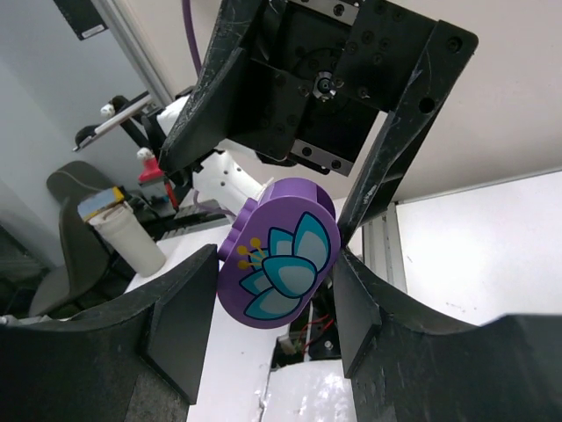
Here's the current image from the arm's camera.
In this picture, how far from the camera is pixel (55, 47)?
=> 196.6 cm
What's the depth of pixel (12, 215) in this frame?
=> 223.9 cm
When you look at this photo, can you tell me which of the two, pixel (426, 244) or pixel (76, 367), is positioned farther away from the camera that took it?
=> Pixel (426, 244)
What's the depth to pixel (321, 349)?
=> 51.6 cm
